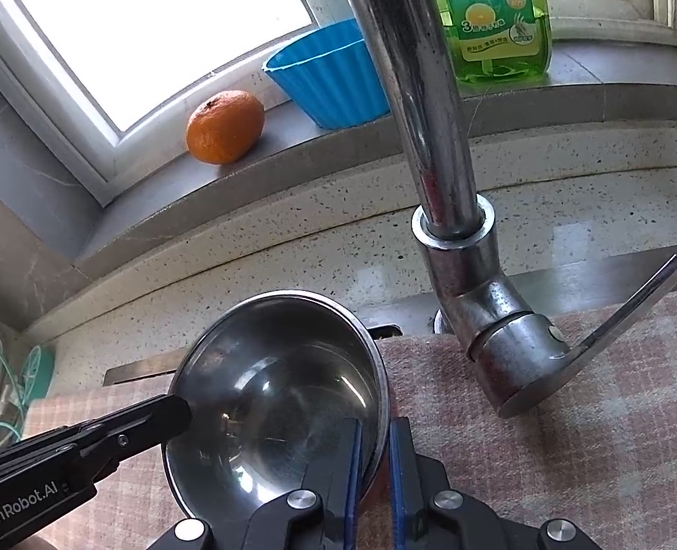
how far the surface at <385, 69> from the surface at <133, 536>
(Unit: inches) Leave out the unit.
12.5
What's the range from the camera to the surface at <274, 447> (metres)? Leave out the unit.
0.159
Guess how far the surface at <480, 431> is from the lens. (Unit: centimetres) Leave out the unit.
15.5
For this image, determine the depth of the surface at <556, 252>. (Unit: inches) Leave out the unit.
9.1
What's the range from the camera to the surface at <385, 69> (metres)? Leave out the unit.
0.095
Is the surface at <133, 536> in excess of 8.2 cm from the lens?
yes
